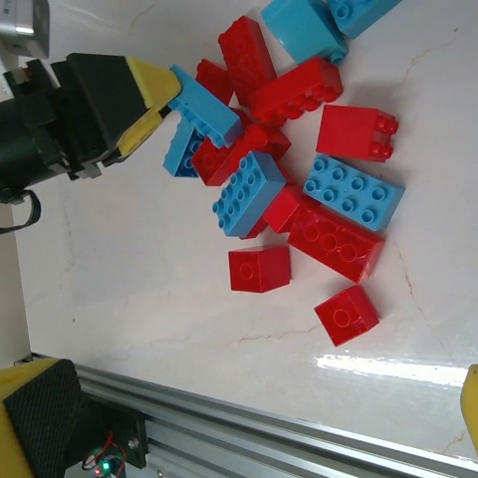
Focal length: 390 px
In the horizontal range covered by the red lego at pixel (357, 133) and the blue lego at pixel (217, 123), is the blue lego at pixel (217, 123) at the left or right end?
Left
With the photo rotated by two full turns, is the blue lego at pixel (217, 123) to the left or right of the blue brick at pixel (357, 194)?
Left
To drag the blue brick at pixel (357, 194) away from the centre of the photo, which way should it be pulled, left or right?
Right
